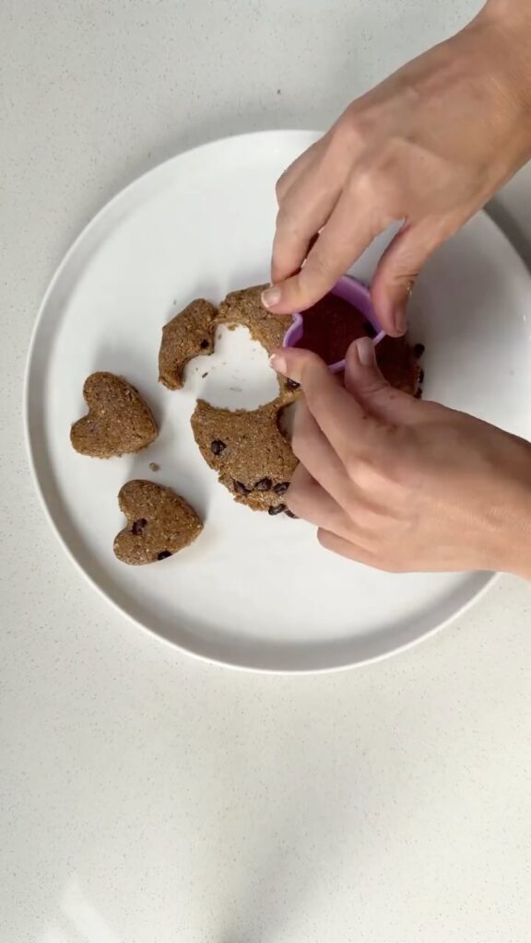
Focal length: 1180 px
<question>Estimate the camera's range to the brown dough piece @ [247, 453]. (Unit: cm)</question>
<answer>About 55.8 cm.</answer>
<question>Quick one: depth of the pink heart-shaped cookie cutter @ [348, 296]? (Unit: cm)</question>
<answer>The depth is 54.7 cm.</answer>
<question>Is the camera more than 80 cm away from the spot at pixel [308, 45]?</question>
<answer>no</answer>
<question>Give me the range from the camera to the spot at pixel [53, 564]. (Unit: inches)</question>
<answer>Depth: 23.2 in.</answer>
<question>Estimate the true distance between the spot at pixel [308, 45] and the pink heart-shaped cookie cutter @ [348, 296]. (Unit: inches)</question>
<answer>I'd say 5.3 in.</answer>
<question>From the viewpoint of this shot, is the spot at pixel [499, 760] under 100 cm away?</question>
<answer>yes</answer>
